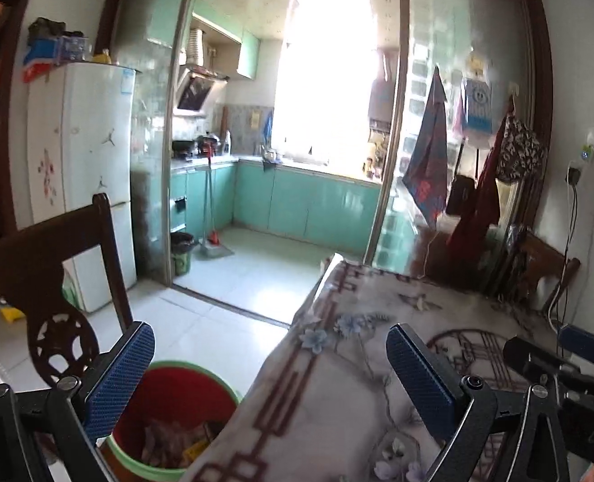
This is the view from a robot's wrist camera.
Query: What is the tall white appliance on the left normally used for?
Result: Keeping food cold
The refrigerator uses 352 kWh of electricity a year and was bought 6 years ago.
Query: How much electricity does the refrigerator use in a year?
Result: 352 kWh
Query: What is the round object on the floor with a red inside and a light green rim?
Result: A trash bin
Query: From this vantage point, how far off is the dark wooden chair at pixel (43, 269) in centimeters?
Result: 32.4 cm.
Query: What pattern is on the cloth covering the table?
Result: It has flowers and dark reddish-brown geometric lattice lines.
